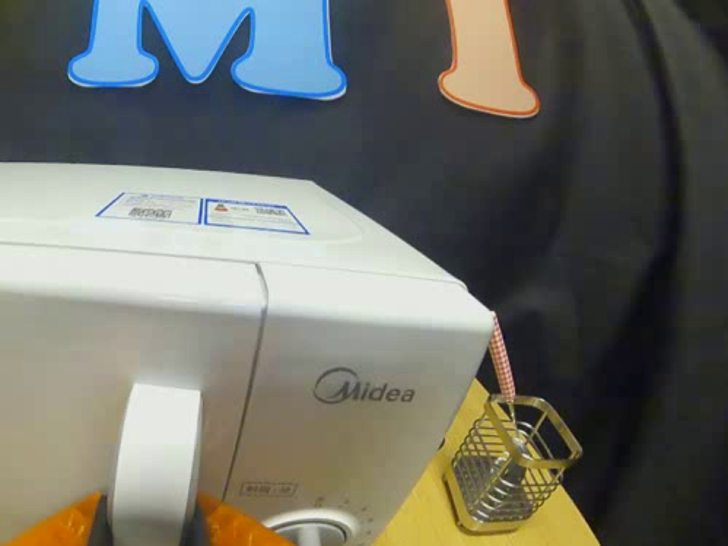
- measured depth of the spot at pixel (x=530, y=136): 638 millimeters
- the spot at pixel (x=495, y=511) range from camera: 339 millimeters
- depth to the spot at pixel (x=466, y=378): 145 millimeters
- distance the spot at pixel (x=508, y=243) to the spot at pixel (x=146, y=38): 562 millimeters
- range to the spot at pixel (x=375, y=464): 149 millimeters
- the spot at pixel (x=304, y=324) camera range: 120 millimeters
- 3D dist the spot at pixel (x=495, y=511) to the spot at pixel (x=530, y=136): 534 millimeters
